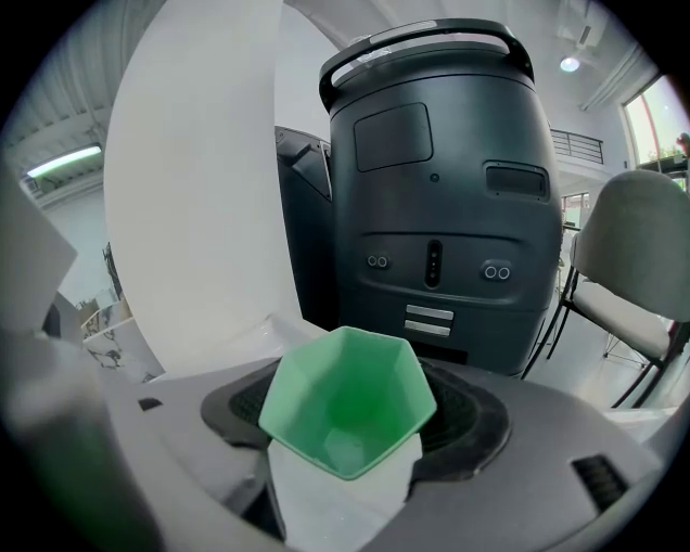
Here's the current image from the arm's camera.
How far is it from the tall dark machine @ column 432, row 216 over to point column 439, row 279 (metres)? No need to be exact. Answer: 0.12 metres
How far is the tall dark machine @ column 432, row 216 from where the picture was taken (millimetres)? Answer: 259 millimetres
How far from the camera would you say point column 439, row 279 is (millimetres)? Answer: 283 millimetres
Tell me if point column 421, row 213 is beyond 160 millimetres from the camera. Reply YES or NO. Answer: YES
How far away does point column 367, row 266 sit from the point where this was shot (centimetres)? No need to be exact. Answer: 37 centimetres
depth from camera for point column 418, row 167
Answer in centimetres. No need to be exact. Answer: 24 centimetres
